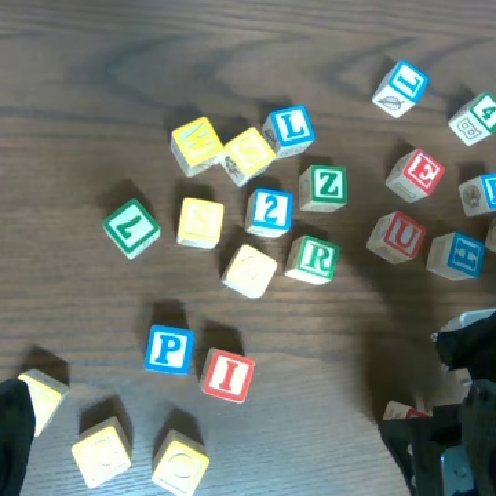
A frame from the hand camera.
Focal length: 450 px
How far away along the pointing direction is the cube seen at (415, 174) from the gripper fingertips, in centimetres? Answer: 28.8 cm
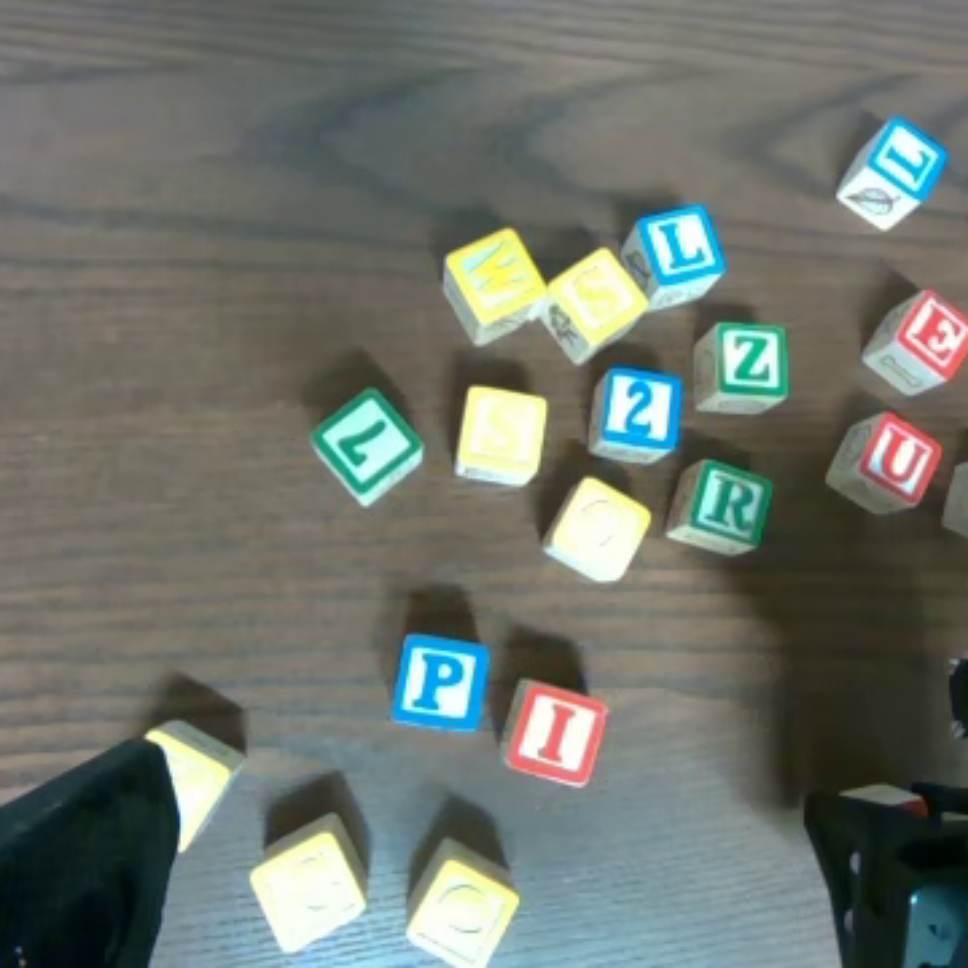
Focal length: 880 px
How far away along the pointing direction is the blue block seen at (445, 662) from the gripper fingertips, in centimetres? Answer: 18.0 cm
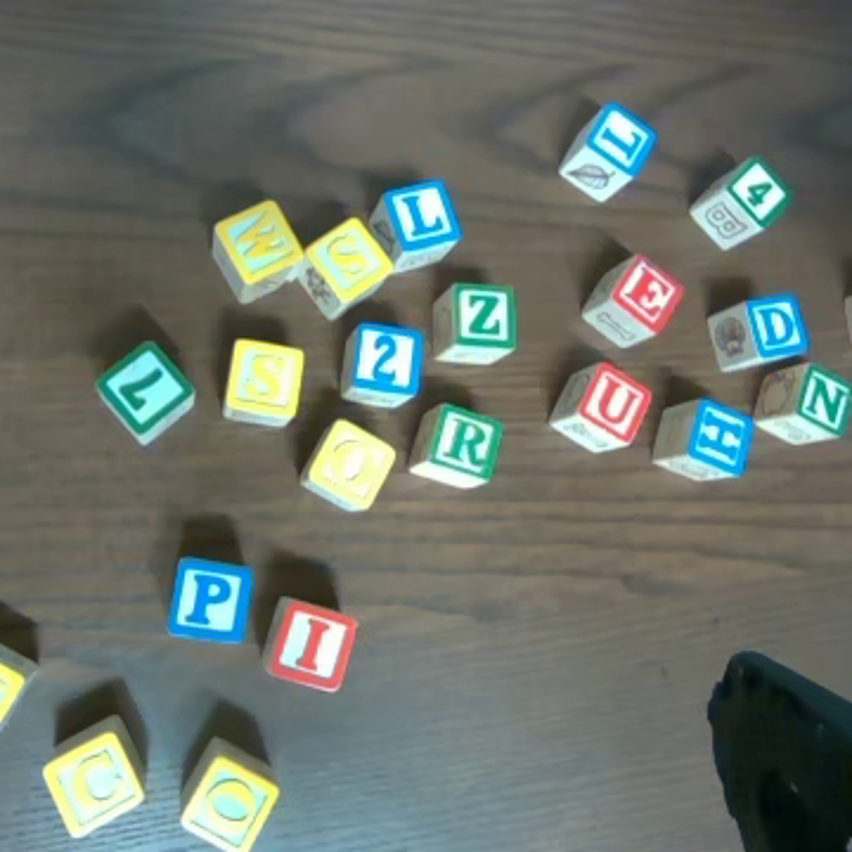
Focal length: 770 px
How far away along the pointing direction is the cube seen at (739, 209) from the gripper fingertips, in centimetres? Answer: 33.2 cm
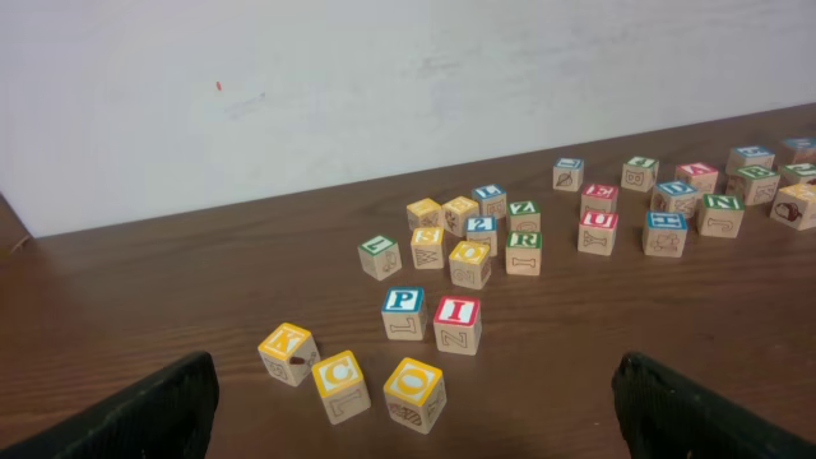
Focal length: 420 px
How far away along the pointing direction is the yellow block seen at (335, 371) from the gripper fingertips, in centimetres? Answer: 13.8 cm
